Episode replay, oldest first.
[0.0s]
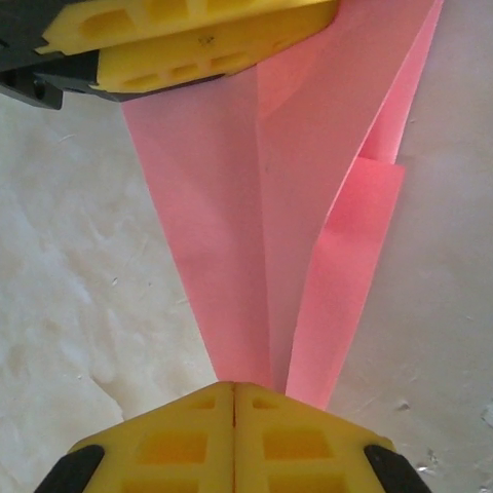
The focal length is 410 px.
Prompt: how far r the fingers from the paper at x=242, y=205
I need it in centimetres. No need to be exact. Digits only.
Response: 6

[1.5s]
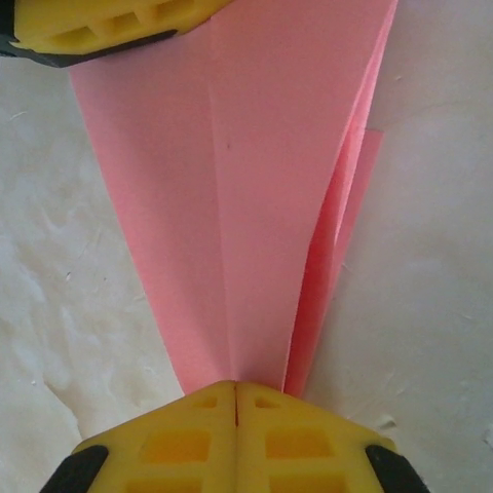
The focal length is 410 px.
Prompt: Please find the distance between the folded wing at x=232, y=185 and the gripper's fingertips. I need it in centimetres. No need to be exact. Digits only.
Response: 5

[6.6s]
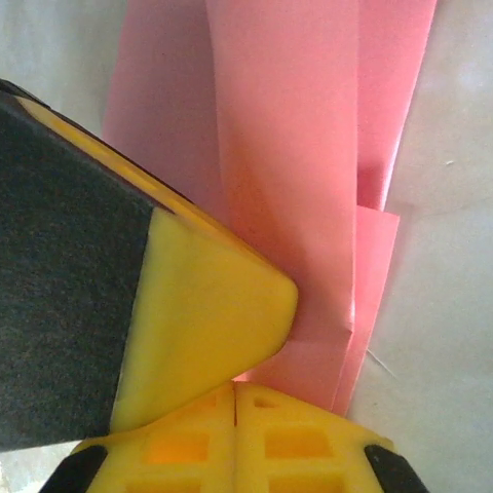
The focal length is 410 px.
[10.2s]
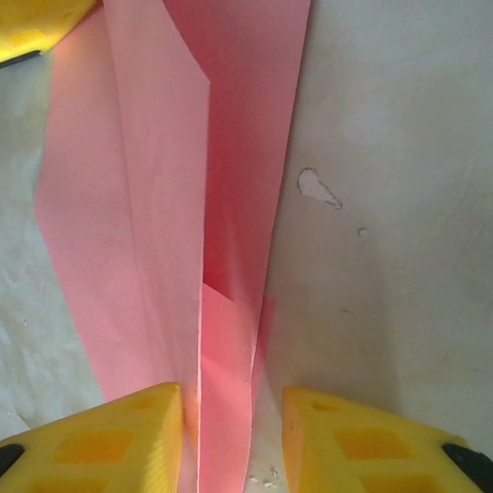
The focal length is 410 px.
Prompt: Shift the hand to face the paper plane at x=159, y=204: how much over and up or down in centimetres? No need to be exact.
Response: 2 left, 4 up

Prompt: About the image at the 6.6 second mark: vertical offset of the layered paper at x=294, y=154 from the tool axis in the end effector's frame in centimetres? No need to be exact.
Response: 5 up

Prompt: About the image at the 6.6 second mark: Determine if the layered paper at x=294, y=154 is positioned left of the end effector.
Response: Nope

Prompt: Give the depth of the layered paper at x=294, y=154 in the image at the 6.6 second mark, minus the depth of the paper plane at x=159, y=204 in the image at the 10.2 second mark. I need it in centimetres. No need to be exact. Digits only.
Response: -2

